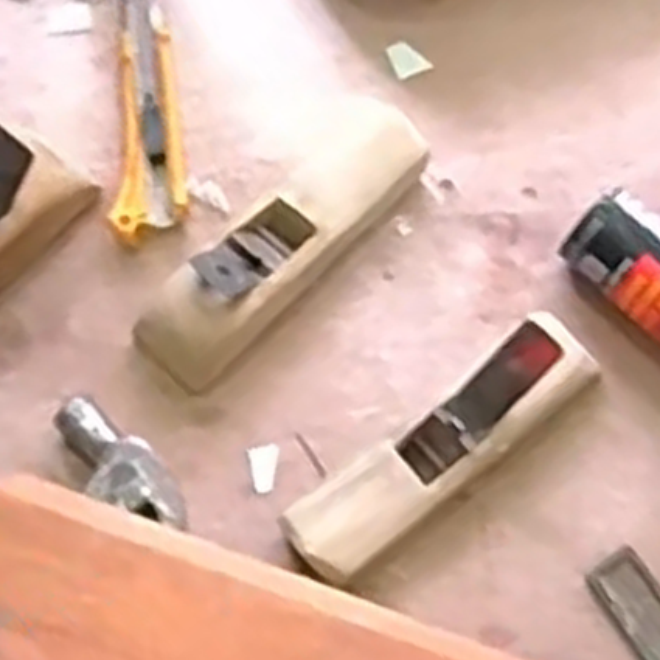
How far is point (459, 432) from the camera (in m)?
0.590
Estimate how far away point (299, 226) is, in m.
0.644
